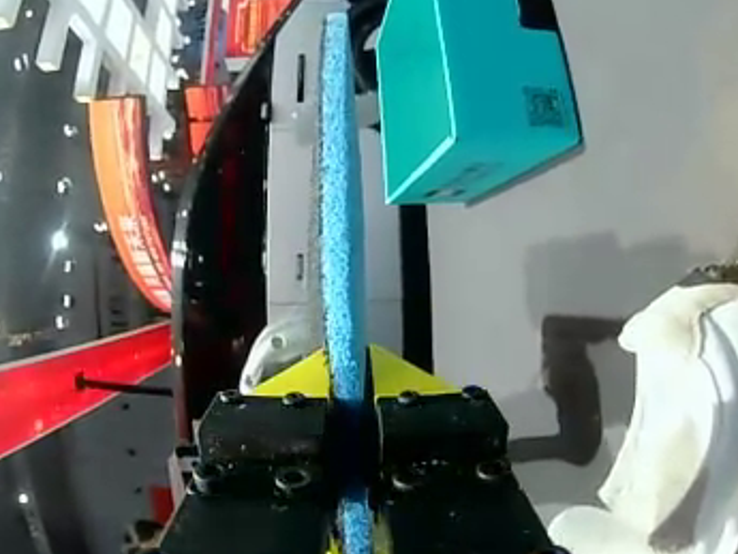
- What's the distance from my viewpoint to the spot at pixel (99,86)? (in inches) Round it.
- Roughly 243 inches.
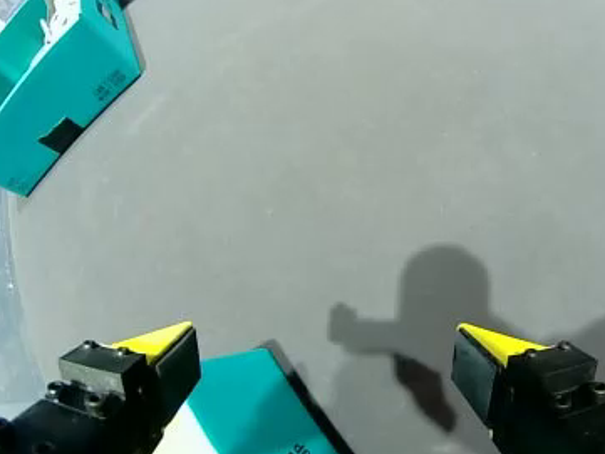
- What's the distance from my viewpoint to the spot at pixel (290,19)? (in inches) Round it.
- Roughly 15 inches.
